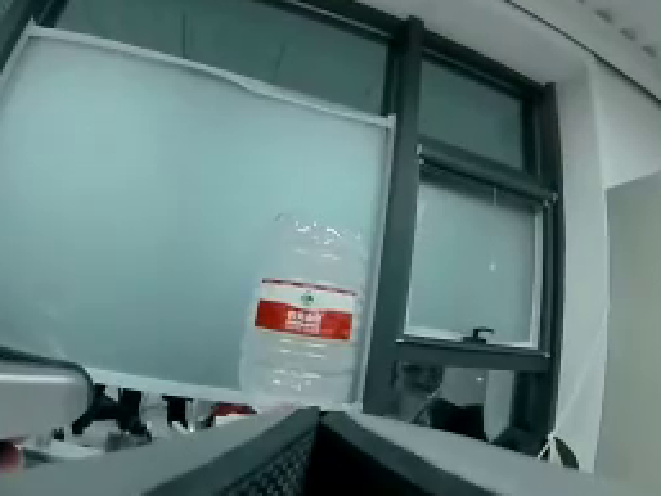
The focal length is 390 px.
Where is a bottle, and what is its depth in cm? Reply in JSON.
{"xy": [302, 343], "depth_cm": 71.5}
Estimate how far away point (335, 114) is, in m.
1.568
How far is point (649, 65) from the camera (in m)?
1.844
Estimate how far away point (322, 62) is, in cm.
168.9
